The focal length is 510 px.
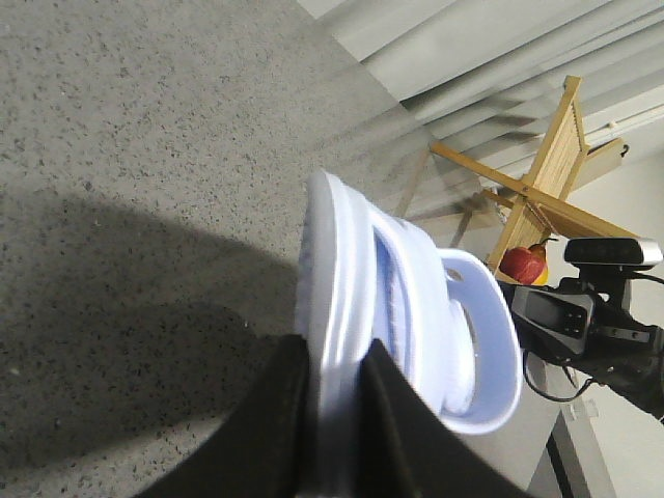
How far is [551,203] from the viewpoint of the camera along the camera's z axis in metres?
0.829

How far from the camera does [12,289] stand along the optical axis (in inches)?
7.57

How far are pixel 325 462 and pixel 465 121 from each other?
3.369 ft

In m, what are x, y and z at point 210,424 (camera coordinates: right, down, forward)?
(-0.061, 0.097, 0.255)

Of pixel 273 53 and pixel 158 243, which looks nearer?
pixel 158 243

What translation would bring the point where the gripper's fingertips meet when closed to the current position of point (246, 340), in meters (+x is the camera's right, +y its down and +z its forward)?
(-0.051, 0.033, 0.186)

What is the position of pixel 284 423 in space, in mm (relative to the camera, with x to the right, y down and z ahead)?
(-7, 29, 78)

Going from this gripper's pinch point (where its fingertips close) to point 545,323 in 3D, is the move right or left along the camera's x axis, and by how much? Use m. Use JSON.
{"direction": "right", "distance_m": 0.163}

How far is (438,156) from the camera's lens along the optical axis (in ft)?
3.401

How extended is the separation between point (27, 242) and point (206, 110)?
172mm

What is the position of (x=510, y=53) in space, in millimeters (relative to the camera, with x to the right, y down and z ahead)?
(295, -289, 852)

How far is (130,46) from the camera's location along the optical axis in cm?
30.0

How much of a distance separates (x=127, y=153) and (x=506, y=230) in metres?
0.699

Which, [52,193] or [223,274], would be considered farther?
[223,274]

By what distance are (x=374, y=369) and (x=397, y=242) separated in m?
0.081

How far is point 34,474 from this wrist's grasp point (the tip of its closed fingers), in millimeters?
130

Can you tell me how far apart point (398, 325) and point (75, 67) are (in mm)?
206

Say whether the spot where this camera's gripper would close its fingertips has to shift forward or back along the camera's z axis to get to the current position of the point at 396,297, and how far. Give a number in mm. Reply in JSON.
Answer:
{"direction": "forward", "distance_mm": 57}

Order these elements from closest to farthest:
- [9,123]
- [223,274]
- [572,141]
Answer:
[9,123], [223,274], [572,141]

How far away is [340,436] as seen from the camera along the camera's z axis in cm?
10.1

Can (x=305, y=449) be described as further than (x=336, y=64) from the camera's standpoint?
No

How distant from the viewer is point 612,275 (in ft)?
1.456

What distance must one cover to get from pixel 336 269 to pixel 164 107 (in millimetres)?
227

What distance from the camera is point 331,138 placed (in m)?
0.541

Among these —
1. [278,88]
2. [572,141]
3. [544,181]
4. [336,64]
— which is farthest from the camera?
[572,141]

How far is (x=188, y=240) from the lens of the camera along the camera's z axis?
28.7 centimetres

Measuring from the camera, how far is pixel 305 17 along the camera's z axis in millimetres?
595
